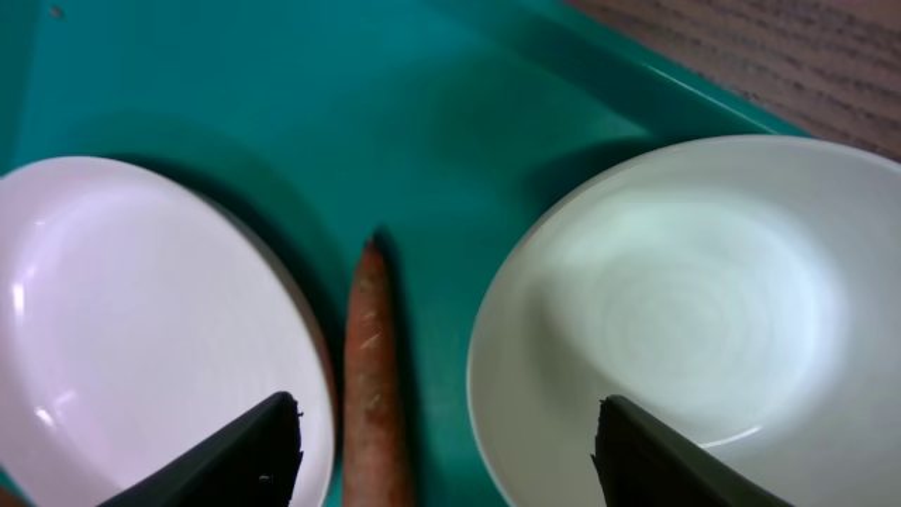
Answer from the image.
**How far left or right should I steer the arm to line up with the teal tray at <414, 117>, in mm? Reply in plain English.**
Should be 11 mm left.

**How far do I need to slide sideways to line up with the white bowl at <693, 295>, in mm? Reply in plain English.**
Estimate: 76 mm right.

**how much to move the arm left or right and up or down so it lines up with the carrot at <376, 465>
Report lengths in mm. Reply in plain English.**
Jog 24 mm left and 62 mm down.

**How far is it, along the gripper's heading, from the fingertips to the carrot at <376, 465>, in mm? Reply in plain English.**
41 mm or so.

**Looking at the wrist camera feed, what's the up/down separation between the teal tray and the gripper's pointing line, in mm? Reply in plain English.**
Estimate: 49 mm up.

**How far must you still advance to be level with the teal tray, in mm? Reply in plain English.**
85 mm more.

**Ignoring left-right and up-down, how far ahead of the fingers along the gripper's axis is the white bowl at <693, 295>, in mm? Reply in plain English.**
That'd be 52 mm.

